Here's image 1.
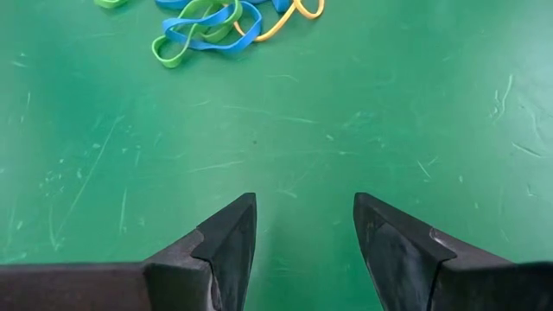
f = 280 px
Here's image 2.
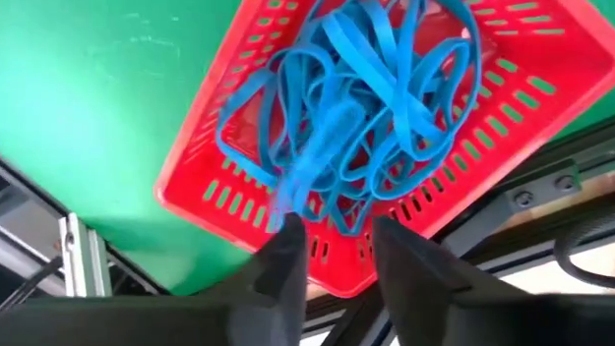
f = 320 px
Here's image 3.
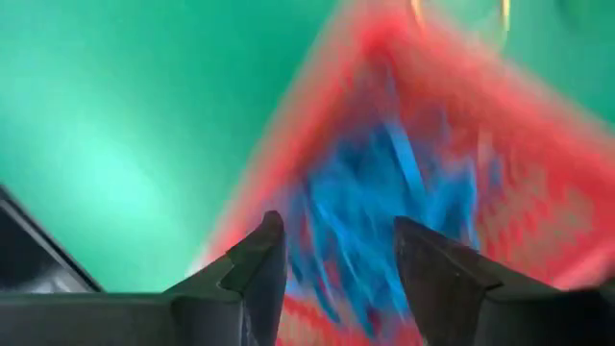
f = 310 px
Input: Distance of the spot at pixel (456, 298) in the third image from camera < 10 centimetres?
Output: Yes
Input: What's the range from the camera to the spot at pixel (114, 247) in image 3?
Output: About 22.3 centimetres
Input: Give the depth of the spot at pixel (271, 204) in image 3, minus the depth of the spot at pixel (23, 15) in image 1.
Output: -4.1 centimetres
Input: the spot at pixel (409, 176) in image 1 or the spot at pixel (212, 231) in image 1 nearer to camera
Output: The spot at pixel (212, 231) in image 1
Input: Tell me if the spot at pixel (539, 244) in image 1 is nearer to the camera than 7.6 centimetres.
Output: No
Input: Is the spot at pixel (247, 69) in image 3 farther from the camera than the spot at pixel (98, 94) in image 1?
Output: No
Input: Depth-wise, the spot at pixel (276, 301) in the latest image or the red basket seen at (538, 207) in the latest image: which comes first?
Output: The spot at pixel (276, 301) in the latest image
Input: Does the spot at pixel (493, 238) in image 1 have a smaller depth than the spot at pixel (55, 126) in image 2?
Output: Yes
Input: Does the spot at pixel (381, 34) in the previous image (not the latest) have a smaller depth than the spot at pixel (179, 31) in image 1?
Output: Yes
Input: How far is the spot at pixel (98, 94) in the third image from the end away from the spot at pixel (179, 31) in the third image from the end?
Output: About 6.7 centimetres
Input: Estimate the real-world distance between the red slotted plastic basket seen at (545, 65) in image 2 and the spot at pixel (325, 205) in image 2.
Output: About 11.6 centimetres
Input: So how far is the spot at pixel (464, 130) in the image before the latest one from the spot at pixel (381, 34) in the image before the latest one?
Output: About 5.9 centimetres
